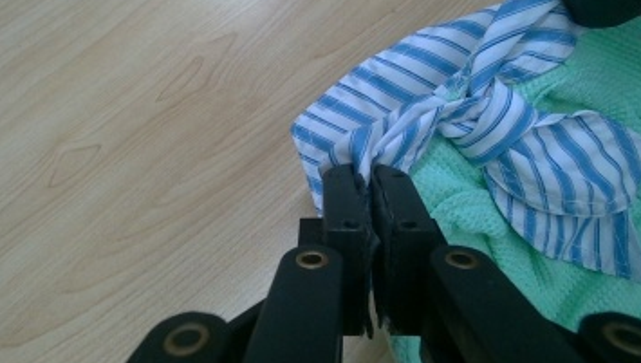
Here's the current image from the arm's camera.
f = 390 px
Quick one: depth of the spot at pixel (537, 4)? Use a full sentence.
The spot at pixel (537, 4) has a depth from the camera of 10.1 centimeters.
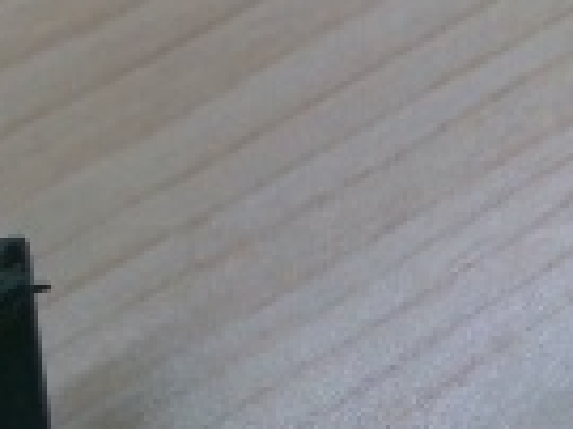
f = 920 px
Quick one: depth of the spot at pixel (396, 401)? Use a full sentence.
The spot at pixel (396, 401) has a depth from the camera of 11.2 centimeters.
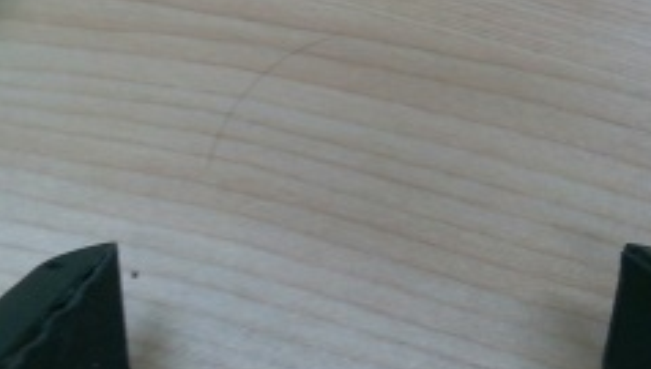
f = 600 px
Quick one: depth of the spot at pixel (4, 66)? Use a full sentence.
The spot at pixel (4, 66) has a depth from the camera of 13.2 centimeters.
